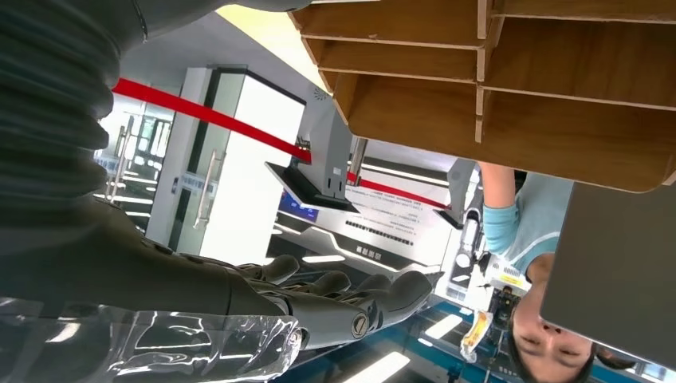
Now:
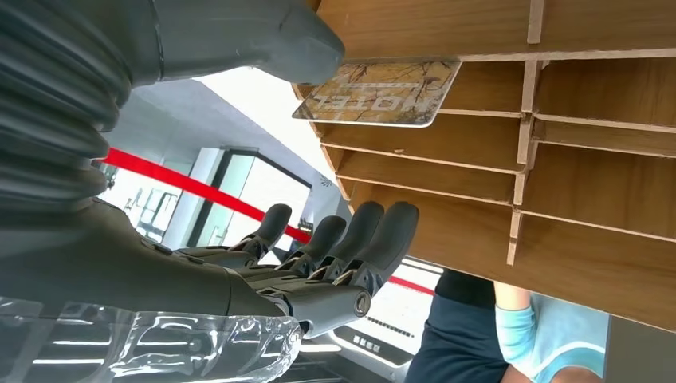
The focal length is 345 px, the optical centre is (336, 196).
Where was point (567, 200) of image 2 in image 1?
[524, 74]
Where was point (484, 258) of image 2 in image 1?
[456, 139]
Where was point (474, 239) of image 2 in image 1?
[448, 123]
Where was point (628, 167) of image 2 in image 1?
[582, 37]
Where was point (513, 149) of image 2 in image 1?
[474, 24]
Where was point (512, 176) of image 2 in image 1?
[474, 52]
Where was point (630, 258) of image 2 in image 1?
[582, 129]
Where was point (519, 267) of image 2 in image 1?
[487, 145]
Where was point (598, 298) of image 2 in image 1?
[550, 165]
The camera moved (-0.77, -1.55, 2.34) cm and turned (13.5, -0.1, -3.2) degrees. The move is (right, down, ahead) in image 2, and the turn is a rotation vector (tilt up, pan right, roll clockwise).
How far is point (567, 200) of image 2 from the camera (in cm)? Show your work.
Same point in image 1: (524, 74)
Lens distortion: small
Without the rotation = (524, 74) rotated by (-13.5, 0.1, 3.2) degrees = (520, 170)
Disparity in x = 520 - 567 = -47 px
Pixels from centre = 520 - 336 = 184 px
Depth = (focal length * move right - pixels from centre * move ahead) / disparity = (345 * (-0.77) - 184 * 2.34) / (-47) = (-265.65 - 430.56) / (-47) = -696.21 / (-47) = 14.8 cm
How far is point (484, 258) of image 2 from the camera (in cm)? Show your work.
Same point in image 1: (456, 139)
Lens distortion: small
Without the rotation = (456, 139) rotated by (-13.5, 0.1, 3.2) degrees = (456, 228)
Disparity in y = 228 - 258 = -30 px
Pixels from centre = 228 - 196 = 32 px
Depth = (focal length * move down - pixels from centre * move ahead) / disparity = (345 * (-1.55) - 32 * 2.34) / (-30) = (-534.75 - 74.88) / (-30) = -609.63 / (-30) = 20.3 cm
